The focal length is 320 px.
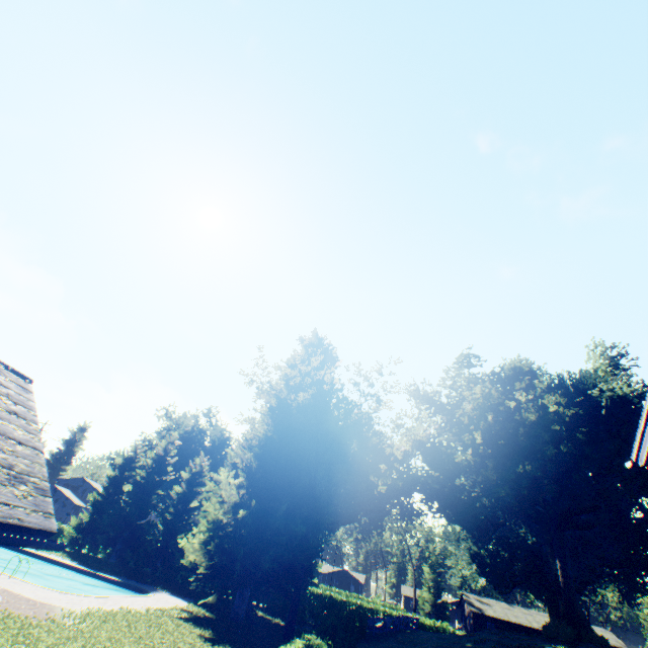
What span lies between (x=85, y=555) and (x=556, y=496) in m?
51.1

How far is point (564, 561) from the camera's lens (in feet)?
117

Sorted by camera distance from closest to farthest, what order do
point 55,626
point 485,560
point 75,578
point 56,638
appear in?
point 56,638 < point 55,626 < point 75,578 < point 485,560

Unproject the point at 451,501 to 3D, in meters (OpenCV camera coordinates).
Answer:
(15.76, 22.04, 40.19)

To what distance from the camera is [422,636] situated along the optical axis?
32.7 metres

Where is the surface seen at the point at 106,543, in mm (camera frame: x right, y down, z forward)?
(-22686, 22897, 33844)

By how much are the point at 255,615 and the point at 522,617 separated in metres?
48.2

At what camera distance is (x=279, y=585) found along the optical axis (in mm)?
24562

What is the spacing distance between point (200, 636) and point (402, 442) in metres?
18.2

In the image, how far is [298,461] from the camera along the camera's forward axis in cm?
2642

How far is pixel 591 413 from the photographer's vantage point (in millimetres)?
33938

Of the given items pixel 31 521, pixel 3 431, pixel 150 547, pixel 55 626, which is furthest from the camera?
pixel 150 547

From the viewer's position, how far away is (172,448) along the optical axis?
141 ft

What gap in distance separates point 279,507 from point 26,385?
2115cm

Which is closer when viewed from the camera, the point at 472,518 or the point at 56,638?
the point at 56,638

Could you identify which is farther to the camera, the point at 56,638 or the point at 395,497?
the point at 395,497

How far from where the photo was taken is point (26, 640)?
1080 centimetres

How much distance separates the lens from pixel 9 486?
15.8 feet

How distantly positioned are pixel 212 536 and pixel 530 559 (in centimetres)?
4663

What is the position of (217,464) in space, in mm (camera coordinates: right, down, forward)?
(-19616, 25752, 59500)

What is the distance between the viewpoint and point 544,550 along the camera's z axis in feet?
159

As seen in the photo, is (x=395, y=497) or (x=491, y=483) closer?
(x=491, y=483)

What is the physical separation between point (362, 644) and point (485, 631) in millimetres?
13431
